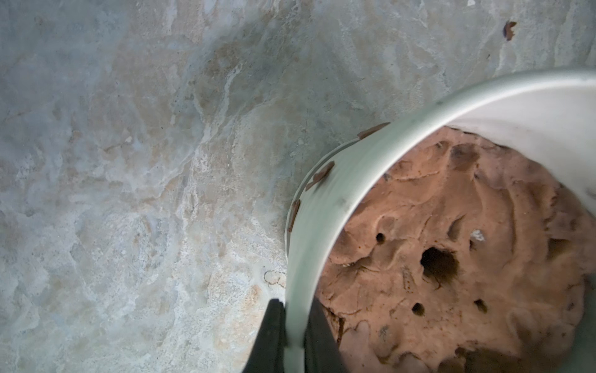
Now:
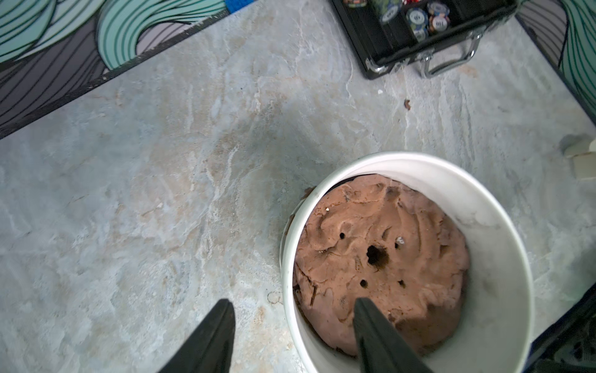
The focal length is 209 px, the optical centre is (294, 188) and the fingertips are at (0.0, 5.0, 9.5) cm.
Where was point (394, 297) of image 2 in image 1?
[468, 328]
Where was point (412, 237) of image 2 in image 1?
[499, 230]
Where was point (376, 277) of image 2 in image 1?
[438, 298]
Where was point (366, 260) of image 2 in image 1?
[421, 272]
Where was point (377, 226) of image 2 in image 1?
[441, 217]
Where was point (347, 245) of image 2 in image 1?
[390, 255]
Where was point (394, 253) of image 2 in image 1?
[468, 258]
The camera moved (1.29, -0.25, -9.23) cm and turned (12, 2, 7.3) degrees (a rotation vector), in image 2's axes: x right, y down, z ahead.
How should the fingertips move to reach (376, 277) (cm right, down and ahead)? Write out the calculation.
Match in image 1: (438, 298)
Lens distortion: small
Corrected for the turn = (438, 298) rotated by (-12, -2, -7.3) degrees = (463, 335)
Parallax in x = 463 - 376 = 87 px
Pixels from centre = 463 - 294 = 169 px
Depth = (focal length · move right - pixels from centre · move ahead) / parallax = (209 · 1.29 - 169 · (-9.23)) / 87 = (269.61 - (-1559.87)) / 87 = 1829.48 / 87 = 21.0 cm
Right of the camera ≈ 8.2 cm
Down from the camera ≈ 8.3 cm
From the fingertips = (right, down, depth) - fingertips = (8.2, 8.3, 21.0) - (0.0, 5.0, 9.5) = (8.2, 3.3, 11.5) cm
Would closing now pinch that exact spot? no
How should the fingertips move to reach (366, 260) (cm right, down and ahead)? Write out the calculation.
Match in image 1: (421, 272)
Lens distortion: small
Corrected for the turn = (421, 272) rotated by (-12, -2, -7.3) degrees = (437, 307)
Parallax in x = 437 - 366 = 71 px
Pixels from centre = 437 - 294 = 143 px
Depth = (focal length · move right - pixels from centre · move ahead) / parallax = (209 · 1.29 - 143 · (-9.23)) / 71 = (269.61 - (-1319.89)) / 71 = 1589.5 / 71 = 22.4 cm
Right of the camera ≈ 7.7 cm
Down from the camera ≈ 7.2 cm
From the fingertips = (right, down, depth) - fingertips = (7.7, 7.2, 22.4) - (0.0, 5.0, 9.5) = (7.7, 2.2, 12.9) cm
Would closing now pinch that exact spot? no
